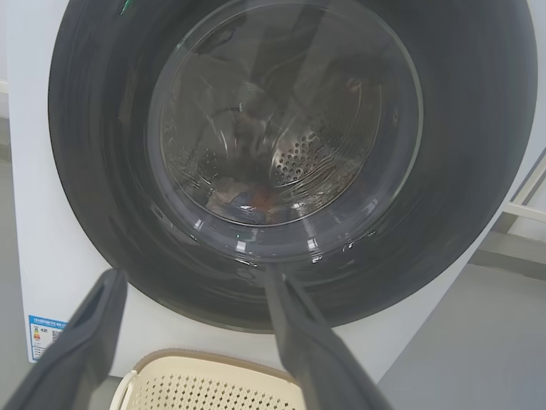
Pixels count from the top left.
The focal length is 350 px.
**Question:** What's the camera depth reading for pixel (255, 379) in centimetres? No need to be exact. Answer in JSON.
**Answer:** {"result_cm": 50}

**Question:** What's the camera depth reading for pixel (500, 349) in centimetres? No need to be exact. Answer in JSON.
**Answer:** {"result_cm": 98}

**Question:** What's the camera depth reading for pixel (473, 281) in centimetres? No need to be exact. Answer in JSON.
**Answer:** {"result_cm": 129}

**Question:** What's the camera depth reading for pixel (296, 101) in centimetres? No need to be exact. Answer in JSON.
**Answer:** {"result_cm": 39}

**Question:** What's the camera depth reading for pixel (266, 28) in centimetres? No need to be exact. Answer in JSON.
**Answer:** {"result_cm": 34}

